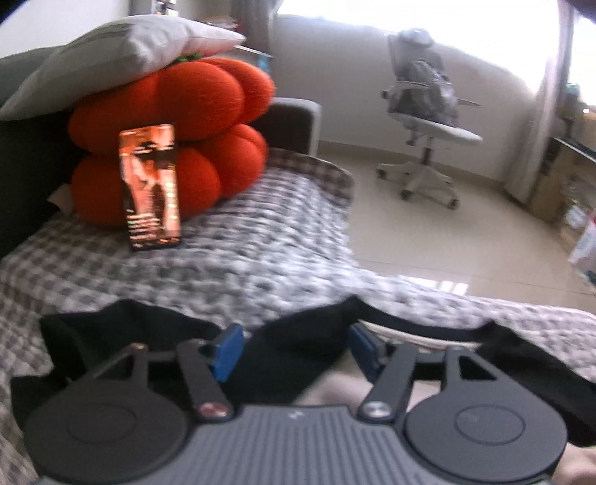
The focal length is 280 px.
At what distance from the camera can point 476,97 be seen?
5.033 feet

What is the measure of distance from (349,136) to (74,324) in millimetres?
2136

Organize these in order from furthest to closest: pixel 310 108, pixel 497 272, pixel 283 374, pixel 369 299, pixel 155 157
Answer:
pixel 497 272, pixel 310 108, pixel 155 157, pixel 369 299, pixel 283 374

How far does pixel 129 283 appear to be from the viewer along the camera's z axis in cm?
27.2

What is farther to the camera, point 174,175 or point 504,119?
point 504,119

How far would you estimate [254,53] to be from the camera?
119.7 cm

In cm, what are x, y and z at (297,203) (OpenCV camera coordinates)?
(0.4, -10.2, 47.1)

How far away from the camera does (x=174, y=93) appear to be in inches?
11.29

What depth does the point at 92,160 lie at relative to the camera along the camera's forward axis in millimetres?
335

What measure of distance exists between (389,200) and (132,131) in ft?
4.50

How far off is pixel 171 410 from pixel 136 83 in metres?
0.39

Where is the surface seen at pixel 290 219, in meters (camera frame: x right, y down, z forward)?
(-0.008, -0.066, 0.424)

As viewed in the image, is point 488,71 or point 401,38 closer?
point 401,38

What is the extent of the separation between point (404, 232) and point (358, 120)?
3.768ft

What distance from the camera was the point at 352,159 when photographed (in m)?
1.90

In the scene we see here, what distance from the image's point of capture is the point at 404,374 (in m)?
0.07

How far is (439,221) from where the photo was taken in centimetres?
131.2

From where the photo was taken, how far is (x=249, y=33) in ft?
4.54

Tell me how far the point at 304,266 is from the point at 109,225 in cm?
29.0

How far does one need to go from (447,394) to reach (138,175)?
35.9cm

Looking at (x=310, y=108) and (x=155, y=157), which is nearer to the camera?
(x=155, y=157)

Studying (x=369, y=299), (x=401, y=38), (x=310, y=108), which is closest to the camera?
(x=369, y=299)

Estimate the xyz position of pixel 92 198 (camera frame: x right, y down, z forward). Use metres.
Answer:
(-0.295, -0.093, 0.319)
